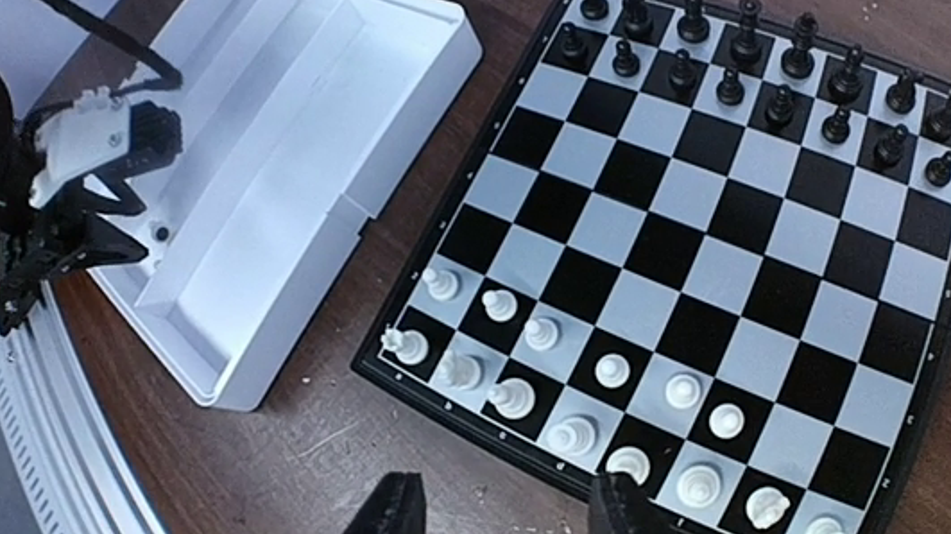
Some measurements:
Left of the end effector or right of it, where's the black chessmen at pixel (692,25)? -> right
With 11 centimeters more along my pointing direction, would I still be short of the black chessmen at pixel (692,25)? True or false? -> true
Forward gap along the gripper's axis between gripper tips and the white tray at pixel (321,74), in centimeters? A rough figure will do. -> 35 centimeters
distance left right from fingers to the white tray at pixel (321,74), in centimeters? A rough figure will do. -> 13 centimeters to the left
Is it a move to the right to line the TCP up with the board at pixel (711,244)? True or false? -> true
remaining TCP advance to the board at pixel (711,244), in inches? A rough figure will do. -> 7 inches
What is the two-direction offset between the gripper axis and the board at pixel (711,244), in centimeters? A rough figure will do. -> 10 centimeters to the right, then 6 centimeters down
